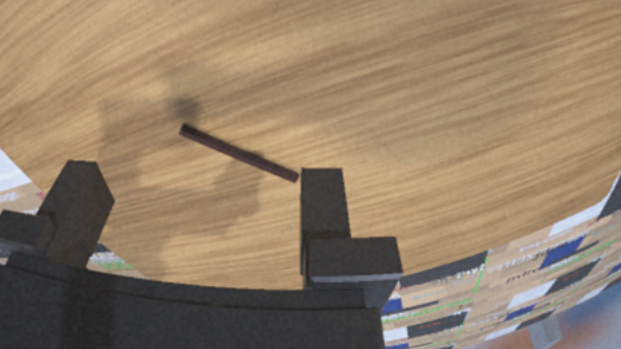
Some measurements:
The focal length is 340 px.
measured fingertip distance to the driver bit	7.5 centimeters
the point at (310, 119) left/right from fingers	Right: 4.4 centimeters
the point at (294, 245) separation from fingertips	17.1 centimeters
the point at (310, 119) ahead of fingertips along the gripper's pointing direction	6.9 centimeters
